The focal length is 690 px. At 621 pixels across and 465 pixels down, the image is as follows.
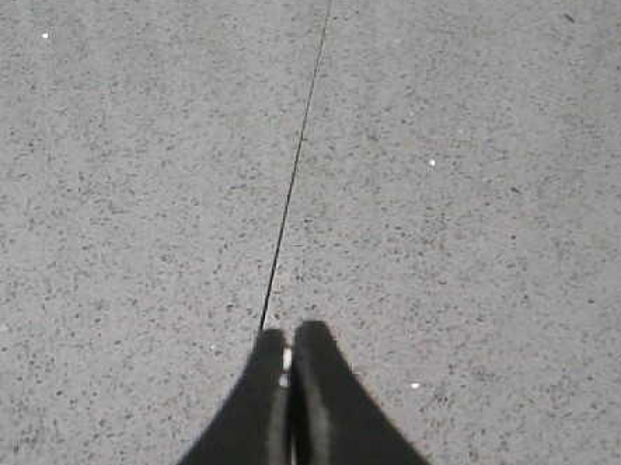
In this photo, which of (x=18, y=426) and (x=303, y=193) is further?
(x=303, y=193)

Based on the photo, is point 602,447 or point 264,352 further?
point 602,447

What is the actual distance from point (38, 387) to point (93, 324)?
0.037 m

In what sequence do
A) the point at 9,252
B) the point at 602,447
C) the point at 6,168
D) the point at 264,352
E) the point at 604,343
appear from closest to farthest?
the point at 264,352 < the point at 602,447 < the point at 604,343 < the point at 9,252 < the point at 6,168

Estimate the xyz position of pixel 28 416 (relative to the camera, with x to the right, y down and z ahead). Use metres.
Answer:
(-0.122, 0.080, 0.303)

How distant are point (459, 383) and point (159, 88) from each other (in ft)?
0.847

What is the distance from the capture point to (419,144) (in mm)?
408

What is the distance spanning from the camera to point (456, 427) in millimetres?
303

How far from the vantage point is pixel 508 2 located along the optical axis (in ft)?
1.635

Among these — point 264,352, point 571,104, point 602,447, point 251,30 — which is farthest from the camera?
point 251,30

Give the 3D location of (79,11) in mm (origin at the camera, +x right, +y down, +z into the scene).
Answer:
(-167, -160, 488)

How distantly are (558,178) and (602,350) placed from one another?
0.107m

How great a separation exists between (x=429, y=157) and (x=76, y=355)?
219 millimetres

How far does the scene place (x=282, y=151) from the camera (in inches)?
15.88

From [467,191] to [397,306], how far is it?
3.44 inches

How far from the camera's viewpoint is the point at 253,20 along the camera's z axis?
1.586 feet

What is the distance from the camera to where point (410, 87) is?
1.443 feet

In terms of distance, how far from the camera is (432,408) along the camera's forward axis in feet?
1.013

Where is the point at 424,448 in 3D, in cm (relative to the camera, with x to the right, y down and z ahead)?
(4.7, 9.0, 29.7)

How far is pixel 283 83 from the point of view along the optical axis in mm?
442

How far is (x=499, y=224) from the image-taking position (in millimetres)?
372

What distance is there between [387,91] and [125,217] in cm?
18.3
